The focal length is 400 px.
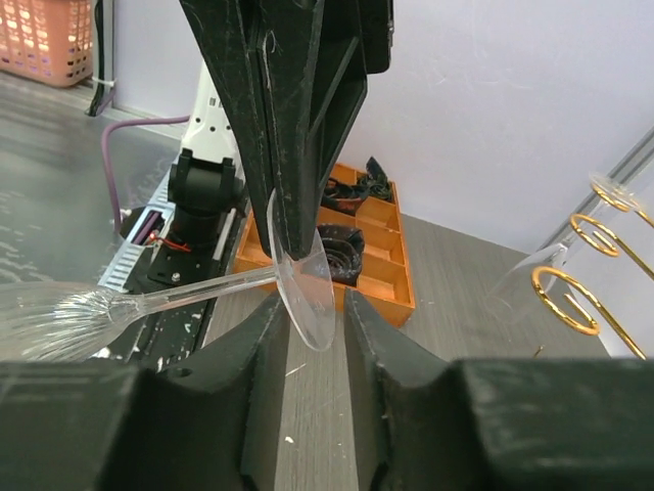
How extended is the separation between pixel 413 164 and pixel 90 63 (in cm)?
66.9

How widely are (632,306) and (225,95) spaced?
88.2 cm

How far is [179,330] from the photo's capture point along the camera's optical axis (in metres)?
0.470

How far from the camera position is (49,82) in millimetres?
736

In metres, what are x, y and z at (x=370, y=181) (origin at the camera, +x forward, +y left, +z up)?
(0.765, -0.093, 0.131)

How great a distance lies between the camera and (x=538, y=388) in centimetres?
3.3

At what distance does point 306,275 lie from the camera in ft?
0.466

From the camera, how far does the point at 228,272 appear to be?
563mm

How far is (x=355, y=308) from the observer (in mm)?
120

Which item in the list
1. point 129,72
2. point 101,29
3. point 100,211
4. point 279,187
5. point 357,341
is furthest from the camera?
point 129,72

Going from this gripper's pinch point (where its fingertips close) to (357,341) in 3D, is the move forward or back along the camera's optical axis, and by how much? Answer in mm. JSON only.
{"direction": "back", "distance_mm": 51}

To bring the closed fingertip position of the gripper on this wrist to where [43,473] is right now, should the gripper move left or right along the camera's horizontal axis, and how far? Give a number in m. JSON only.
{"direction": "left", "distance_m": 0.018}

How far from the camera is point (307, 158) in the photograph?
127 mm

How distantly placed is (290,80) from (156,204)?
1.823 feet

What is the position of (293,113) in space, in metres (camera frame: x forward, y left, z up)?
(0.115, 0.008, 0.039)

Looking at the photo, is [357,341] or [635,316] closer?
[357,341]

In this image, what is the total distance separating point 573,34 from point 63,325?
82.9 centimetres

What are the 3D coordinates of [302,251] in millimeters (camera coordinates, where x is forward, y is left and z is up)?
(134, 6, 0)

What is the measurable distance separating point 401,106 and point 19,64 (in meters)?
0.700

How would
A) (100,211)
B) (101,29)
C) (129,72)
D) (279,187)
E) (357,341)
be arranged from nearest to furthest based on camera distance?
(357,341) < (279,187) < (100,211) < (101,29) < (129,72)

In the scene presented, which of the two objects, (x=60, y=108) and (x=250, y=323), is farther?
(x=60, y=108)

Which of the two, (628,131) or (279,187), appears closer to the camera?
(279,187)

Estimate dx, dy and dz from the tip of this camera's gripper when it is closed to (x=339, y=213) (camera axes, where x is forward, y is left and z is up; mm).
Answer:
(520, -33, 79)

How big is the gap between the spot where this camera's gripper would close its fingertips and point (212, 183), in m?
0.363

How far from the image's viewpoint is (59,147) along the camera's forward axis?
0.630 meters

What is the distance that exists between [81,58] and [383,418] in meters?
0.912

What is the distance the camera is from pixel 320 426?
445 mm
